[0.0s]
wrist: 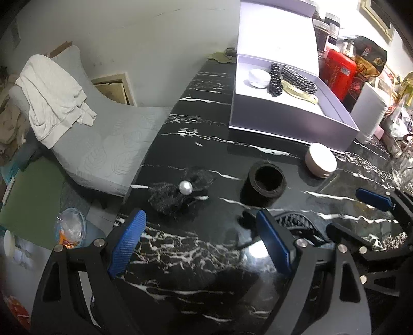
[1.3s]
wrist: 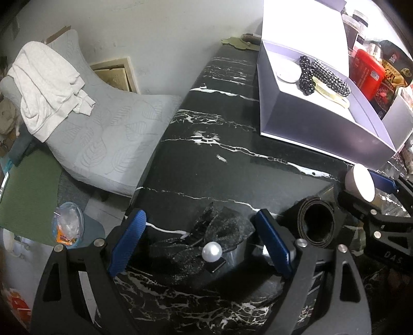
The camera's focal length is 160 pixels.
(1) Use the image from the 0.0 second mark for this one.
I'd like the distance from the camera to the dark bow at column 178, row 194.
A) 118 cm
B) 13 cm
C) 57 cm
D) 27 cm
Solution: B) 13 cm
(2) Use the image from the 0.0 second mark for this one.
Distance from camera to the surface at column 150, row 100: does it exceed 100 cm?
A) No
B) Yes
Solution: A) No
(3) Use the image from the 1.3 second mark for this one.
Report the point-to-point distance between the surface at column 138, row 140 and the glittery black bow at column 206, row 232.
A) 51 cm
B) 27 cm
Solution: A) 51 cm
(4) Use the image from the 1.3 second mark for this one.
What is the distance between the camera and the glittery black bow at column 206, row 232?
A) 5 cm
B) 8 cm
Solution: B) 8 cm
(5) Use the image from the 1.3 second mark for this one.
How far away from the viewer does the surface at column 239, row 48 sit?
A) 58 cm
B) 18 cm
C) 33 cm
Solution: C) 33 cm
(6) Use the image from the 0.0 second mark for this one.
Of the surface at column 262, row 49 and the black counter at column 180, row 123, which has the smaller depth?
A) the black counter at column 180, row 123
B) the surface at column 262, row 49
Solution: A) the black counter at column 180, row 123
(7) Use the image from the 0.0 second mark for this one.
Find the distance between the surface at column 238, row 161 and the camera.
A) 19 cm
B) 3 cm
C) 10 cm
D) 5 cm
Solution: A) 19 cm
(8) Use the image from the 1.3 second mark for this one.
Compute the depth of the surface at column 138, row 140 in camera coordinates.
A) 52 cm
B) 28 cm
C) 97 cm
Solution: A) 52 cm
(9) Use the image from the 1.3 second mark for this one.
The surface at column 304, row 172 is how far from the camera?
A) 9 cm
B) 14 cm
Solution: B) 14 cm
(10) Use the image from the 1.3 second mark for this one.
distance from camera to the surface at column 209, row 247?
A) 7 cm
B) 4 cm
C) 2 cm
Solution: A) 7 cm
